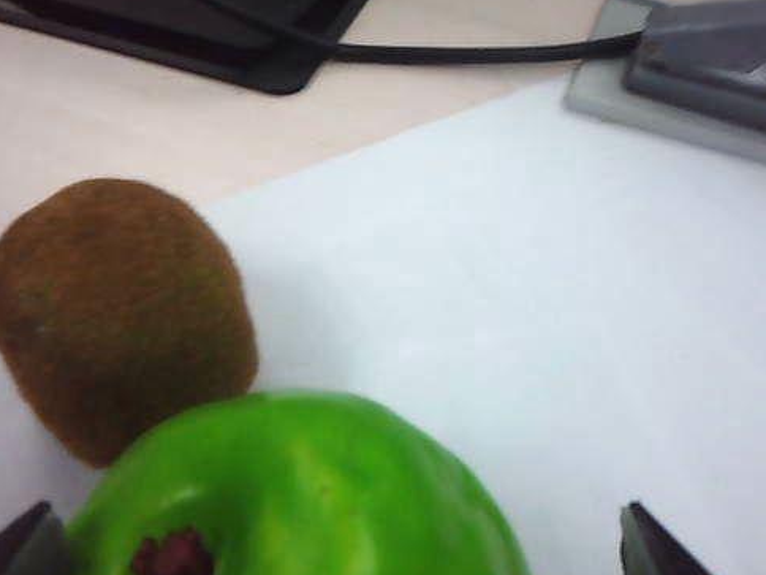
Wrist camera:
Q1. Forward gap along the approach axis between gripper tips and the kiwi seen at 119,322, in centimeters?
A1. 5.5 centimeters

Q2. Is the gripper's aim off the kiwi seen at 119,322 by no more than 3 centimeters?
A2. No

